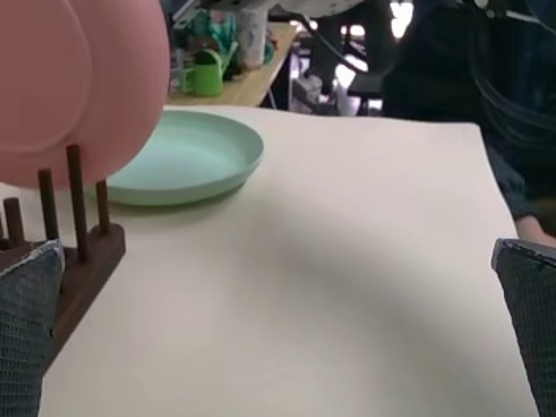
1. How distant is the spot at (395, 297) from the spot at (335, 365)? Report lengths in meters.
About 0.081 m.
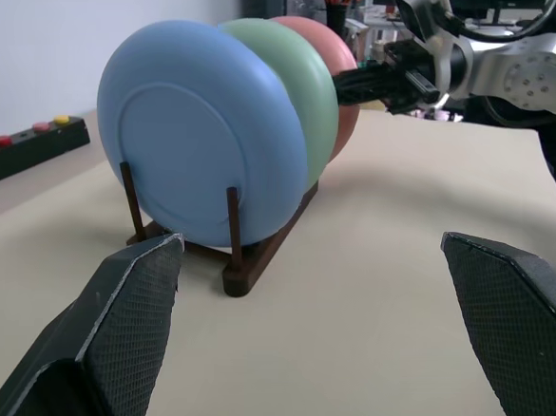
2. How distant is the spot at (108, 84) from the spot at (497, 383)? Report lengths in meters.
About 0.289 m.
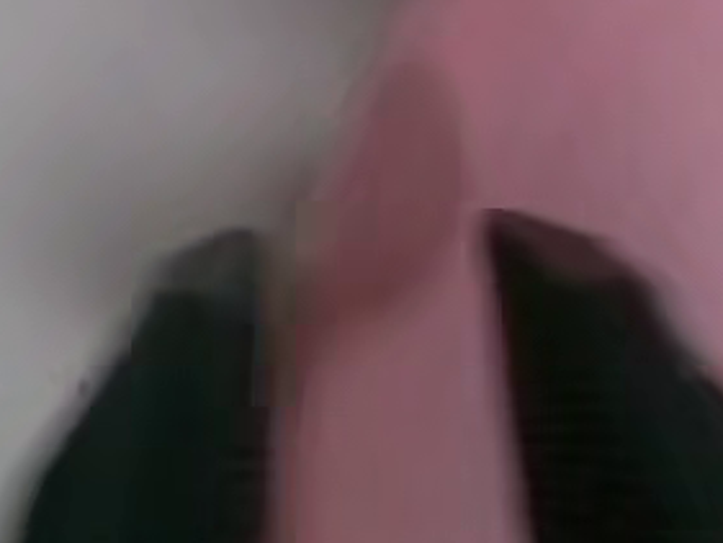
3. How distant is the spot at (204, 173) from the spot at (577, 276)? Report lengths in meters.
About 0.052 m.
